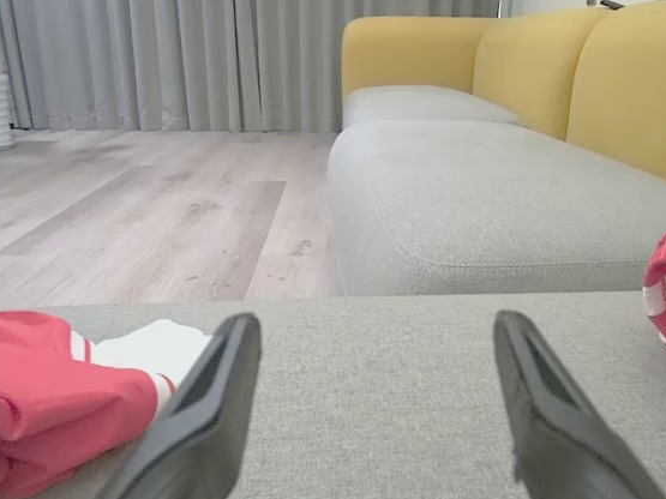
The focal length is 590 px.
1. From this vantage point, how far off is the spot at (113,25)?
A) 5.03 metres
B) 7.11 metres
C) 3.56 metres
C
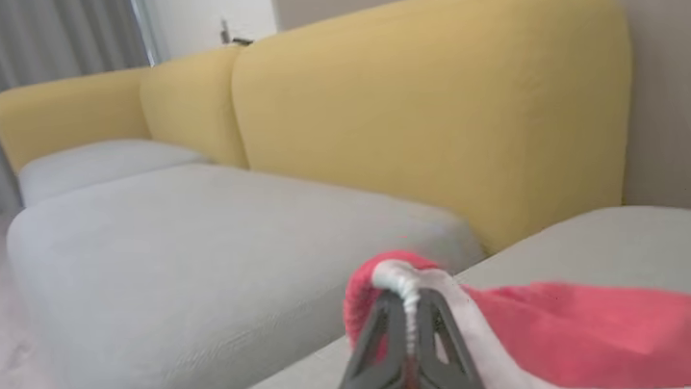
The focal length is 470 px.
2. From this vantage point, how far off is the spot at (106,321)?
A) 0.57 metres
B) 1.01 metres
A
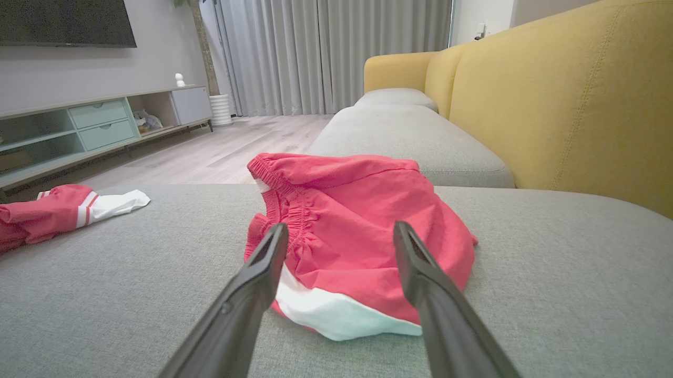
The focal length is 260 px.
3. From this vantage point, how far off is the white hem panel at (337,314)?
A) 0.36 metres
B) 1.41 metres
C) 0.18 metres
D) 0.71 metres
C
